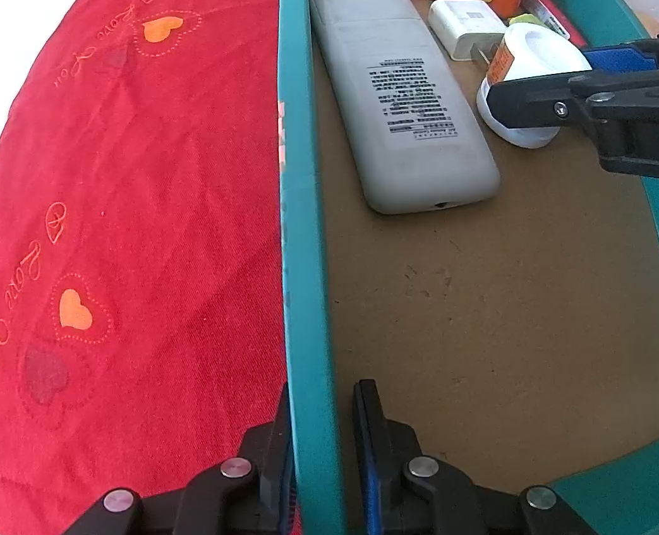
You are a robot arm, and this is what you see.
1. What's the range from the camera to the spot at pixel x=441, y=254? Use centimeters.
14.4
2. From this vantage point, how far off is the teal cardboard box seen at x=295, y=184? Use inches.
3.7
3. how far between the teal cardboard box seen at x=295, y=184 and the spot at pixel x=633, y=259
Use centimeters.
16.4
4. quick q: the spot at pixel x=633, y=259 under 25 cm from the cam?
Yes
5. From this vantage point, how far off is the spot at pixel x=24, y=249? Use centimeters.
14.4
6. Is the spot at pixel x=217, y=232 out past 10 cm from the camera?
Yes
